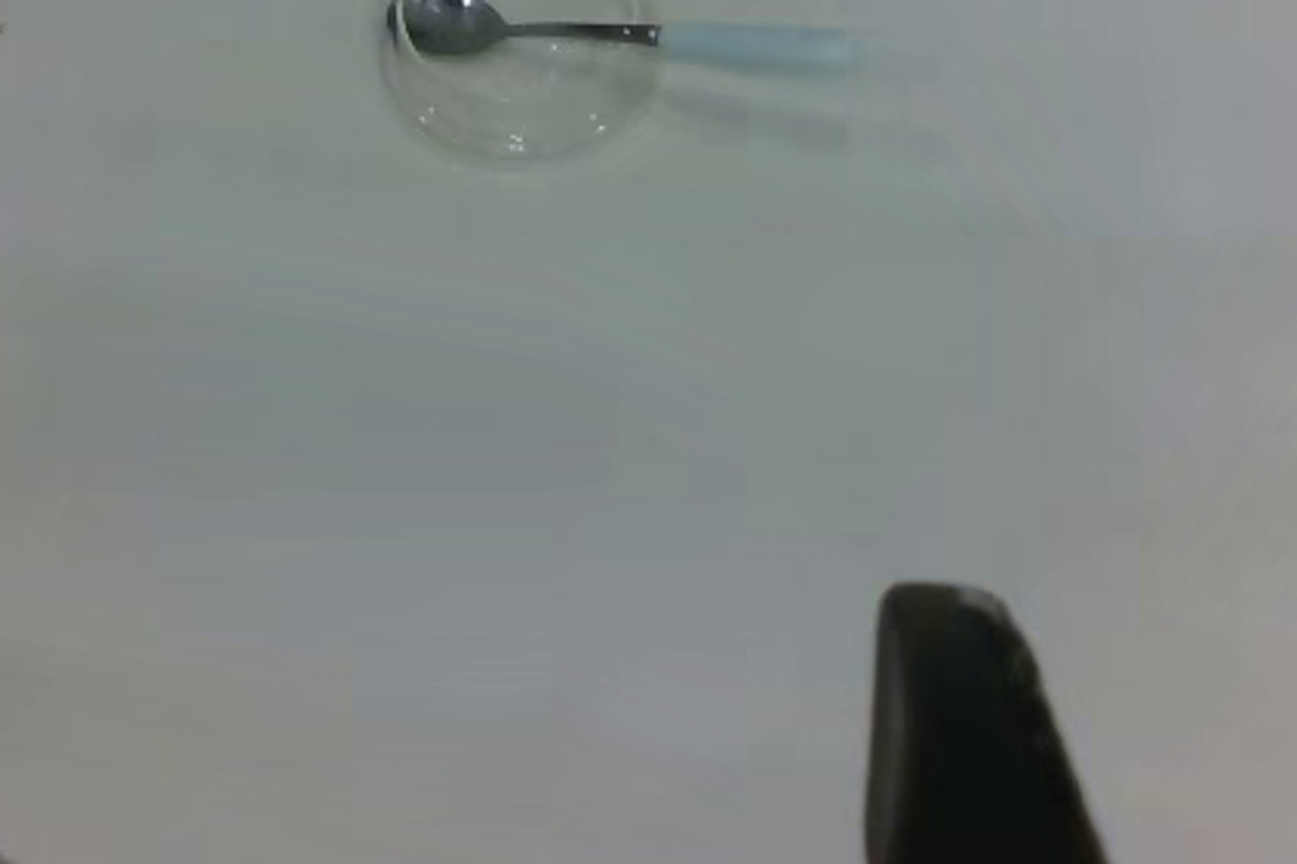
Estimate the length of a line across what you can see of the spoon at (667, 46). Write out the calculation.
Actual size ≈ 13.9 cm
Edge pixels: (402, 17), (848, 66)
Size in pixels = √((848 − 402)² + (66 − 17)²) = 449 px
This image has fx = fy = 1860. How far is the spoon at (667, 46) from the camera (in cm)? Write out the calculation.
Depth = focal length × actual size / size in pixels = 1860 × 13.9 / 449 = 57.6 cm
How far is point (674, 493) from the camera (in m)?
0.50
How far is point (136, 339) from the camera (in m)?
0.53
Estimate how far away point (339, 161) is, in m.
0.56
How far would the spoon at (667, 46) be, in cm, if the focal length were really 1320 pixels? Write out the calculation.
Depth = focal length × actual size / size in pixels = 1320 × 13.9 / 449 = 40.9 cm
